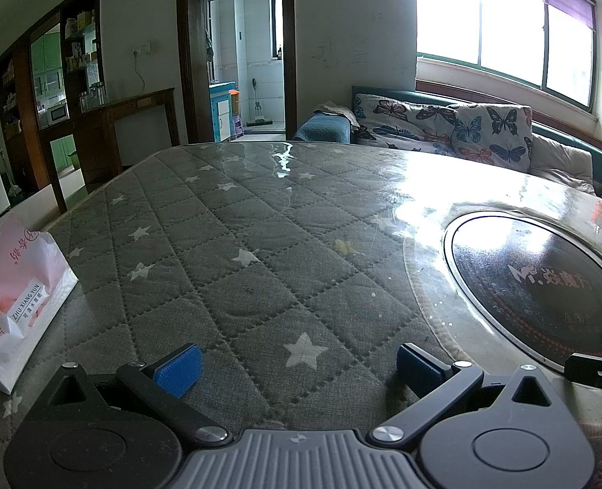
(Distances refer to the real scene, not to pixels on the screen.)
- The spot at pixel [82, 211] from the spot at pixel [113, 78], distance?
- approx. 8.3 ft
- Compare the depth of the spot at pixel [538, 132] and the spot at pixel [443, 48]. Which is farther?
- the spot at pixel [443, 48]
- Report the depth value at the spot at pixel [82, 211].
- approx. 1.1 ft
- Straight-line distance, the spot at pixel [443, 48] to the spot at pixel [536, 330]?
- approx. 9.3 ft
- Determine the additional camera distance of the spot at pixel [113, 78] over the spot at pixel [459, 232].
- approx. 5.6 ft
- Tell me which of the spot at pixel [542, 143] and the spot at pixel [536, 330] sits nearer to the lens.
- the spot at pixel [536, 330]
